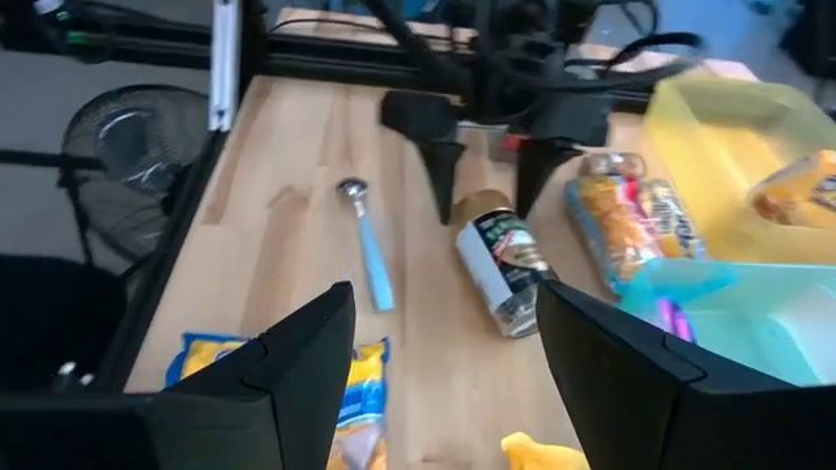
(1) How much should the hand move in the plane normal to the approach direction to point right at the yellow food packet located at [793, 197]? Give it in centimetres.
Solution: 33.3 centimetres right; 5.0 centimetres down
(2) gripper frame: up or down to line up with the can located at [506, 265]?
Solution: down
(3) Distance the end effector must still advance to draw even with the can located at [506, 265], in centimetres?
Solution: 18.3 centimetres
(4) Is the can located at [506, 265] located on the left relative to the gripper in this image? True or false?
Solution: false
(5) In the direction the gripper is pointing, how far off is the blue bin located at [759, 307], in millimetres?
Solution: 229 millimetres
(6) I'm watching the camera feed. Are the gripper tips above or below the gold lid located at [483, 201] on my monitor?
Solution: below
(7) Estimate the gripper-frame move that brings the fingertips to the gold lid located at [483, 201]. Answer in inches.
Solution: 1.8 inches right; 1.7 inches down; 9.4 inches forward
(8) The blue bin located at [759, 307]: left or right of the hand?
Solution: right
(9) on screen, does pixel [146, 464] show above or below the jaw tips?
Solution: below
